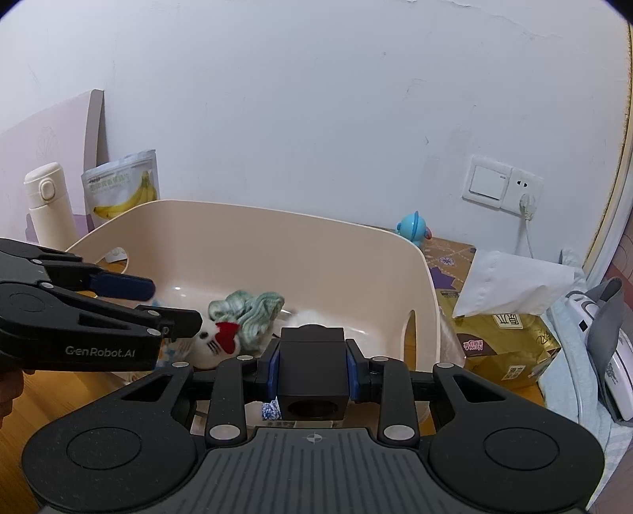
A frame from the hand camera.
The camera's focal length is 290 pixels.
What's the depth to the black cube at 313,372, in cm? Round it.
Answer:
12 cm
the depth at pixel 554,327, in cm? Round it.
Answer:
31 cm
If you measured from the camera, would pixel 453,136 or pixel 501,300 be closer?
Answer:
pixel 501,300
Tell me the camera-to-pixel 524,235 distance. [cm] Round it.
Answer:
50 cm
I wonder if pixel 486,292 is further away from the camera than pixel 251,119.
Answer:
no
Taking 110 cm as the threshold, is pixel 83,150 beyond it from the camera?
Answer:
no
